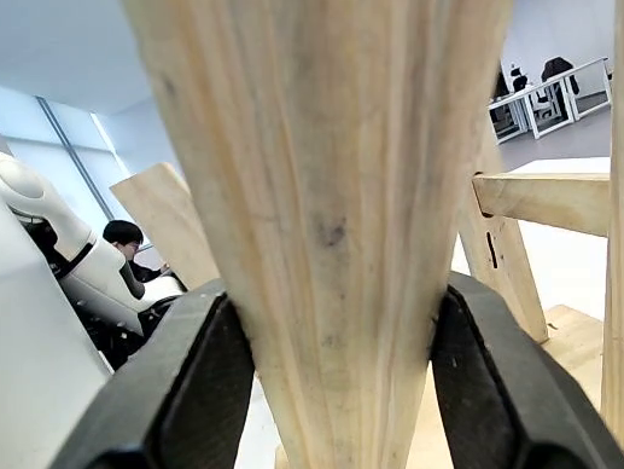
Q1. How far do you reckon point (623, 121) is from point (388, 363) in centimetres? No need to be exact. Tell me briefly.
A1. Measured point to point, point (623, 121) and point (388, 363) are 11 cm apart.

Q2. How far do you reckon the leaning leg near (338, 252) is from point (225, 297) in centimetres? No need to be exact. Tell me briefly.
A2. Measured point to point, the leaning leg near (338, 252) and point (225, 297) are 3 cm apart.

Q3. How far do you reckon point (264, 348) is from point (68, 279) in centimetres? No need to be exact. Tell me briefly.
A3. Measured point to point, point (264, 348) and point (68, 279) are 34 cm apart.

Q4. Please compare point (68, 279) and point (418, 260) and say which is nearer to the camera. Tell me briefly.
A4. In the depth comparison of point (68, 279) and point (418, 260), the closer one is point (418, 260).

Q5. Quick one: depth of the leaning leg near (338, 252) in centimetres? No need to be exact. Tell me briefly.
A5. From the lens, the leaning leg near (338, 252) is about 6 cm away.

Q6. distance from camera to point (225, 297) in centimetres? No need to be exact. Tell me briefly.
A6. From the viewpoint of this photo, point (225, 297) is 8 cm away.

